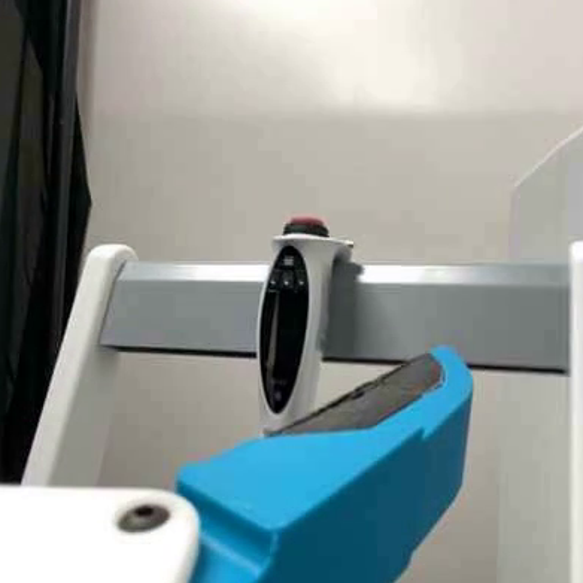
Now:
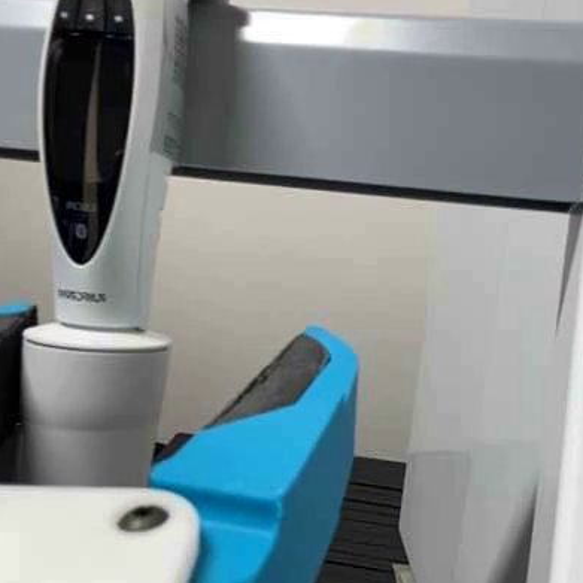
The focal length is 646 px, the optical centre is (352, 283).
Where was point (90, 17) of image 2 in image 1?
[286, 282]
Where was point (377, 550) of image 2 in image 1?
out of view
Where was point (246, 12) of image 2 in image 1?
[361, 266]
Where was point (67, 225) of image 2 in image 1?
[271, 393]
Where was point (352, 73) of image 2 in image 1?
[424, 298]
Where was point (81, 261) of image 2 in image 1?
[277, 413]
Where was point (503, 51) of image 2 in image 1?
[511, 282]
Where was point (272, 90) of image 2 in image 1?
[377, 309]
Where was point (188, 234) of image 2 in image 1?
hidden
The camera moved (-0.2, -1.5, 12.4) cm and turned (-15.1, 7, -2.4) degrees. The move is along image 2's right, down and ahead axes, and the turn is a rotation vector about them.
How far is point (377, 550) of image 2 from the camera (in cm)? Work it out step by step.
Match in image 1: out of view, so can't triangulate
Estimated depth ~ 55.1 cm
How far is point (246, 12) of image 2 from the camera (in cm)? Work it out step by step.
Match in image 1: (361, 266)
Lens distortion: small
With the camera's turn undone = (361, 266) rotated by (15.1, -7, 2.4) degrees = (284, 88)
Parallax in y = 88 - 12 = 76 px
Pixels from centre = 88 - 283 = -195 px
Depth = (focal length * move down - pixels from centre * move ahead) / parallax = (646 * (-1.5) - (-195) * 12.4) / 76 = (-969 - (-2418)) / 76 = 1449 / 76 = 19.1 cm
